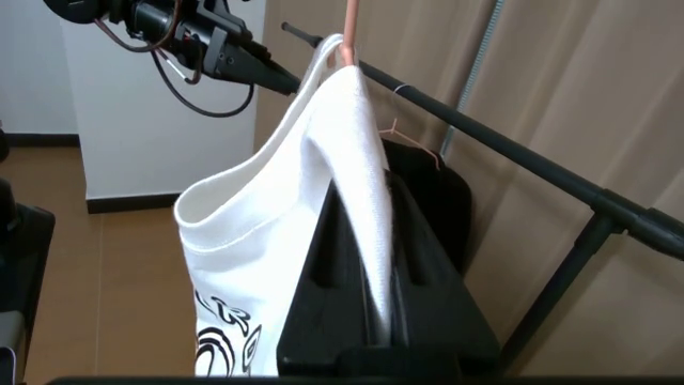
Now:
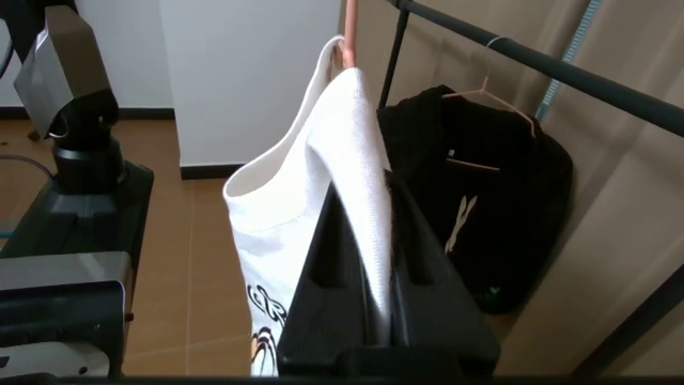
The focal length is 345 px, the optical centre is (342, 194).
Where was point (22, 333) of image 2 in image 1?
out of view
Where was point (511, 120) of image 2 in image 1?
[419, 155]
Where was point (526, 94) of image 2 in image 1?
[430, 136]
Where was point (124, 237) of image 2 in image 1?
[16, 295]
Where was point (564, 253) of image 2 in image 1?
[470, 273]
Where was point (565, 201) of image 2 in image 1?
[468, 226]
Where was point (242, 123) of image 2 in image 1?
[159, 152]
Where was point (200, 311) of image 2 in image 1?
[111, 362]
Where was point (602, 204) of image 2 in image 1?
[496, 228]
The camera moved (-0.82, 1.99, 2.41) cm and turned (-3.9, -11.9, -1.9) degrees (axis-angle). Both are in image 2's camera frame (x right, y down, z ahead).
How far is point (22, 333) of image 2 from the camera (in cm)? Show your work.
Match in image 1: out of view, so can't triangulate
Depth ≈ 35.6 cm
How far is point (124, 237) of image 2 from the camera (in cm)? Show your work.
Match in image 1: (16, 295)
Lens distortion: too large to triangulate
Depth ≈ 47.0 cm
